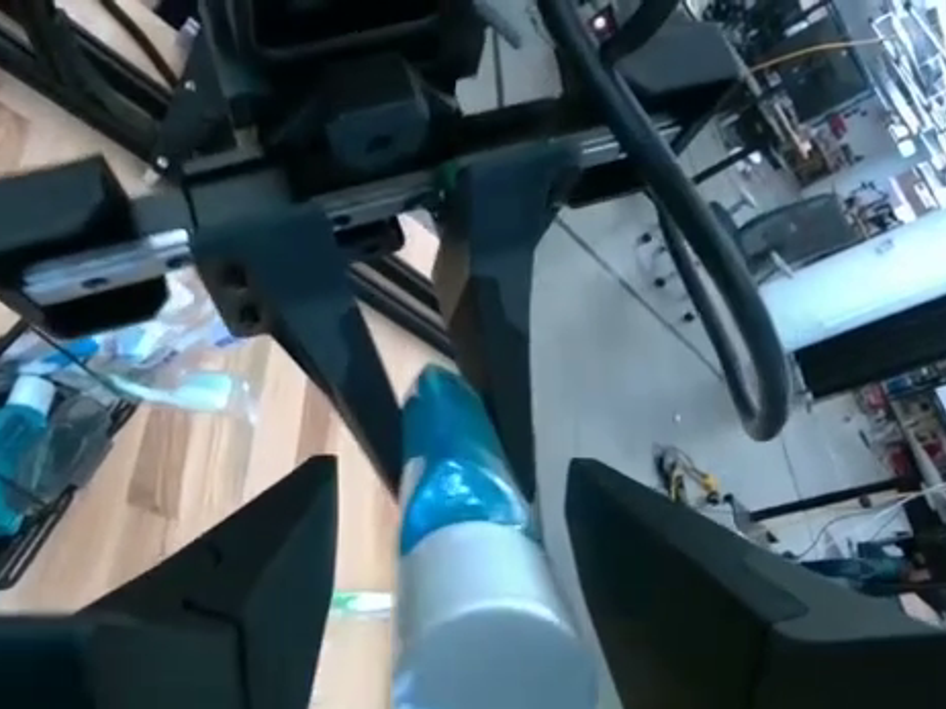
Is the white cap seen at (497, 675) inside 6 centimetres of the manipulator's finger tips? Yes.
